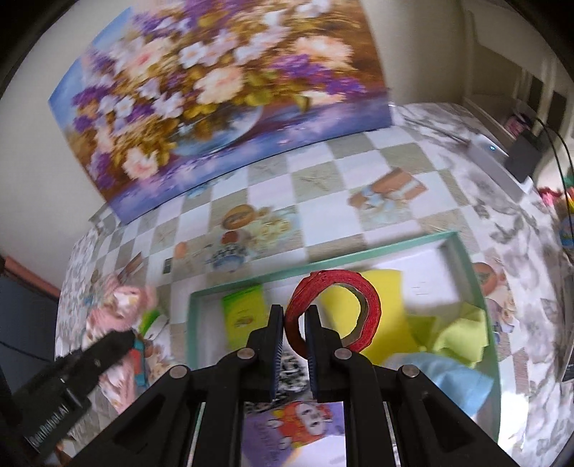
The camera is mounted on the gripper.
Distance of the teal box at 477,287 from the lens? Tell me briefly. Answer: I'd say 146 mm.
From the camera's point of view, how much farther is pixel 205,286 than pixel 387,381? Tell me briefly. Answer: 198 mm.
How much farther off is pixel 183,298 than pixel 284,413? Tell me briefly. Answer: It's 123 mm farther away.
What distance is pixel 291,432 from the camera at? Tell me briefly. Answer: About 130 mm.
